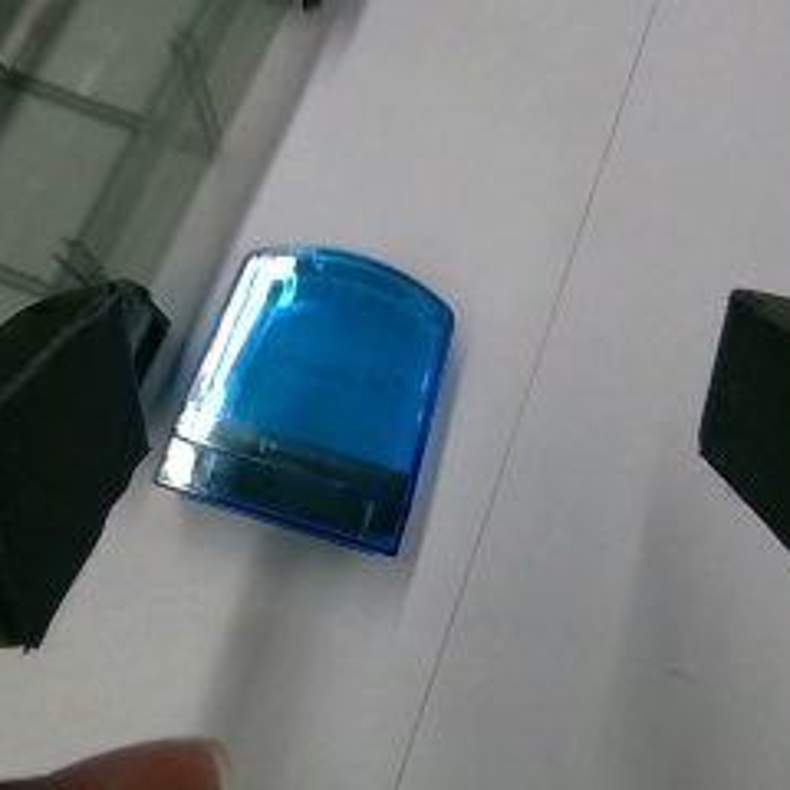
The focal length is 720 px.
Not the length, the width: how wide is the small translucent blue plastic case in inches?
1.9 inches
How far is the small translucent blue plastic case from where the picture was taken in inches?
5.6 inches
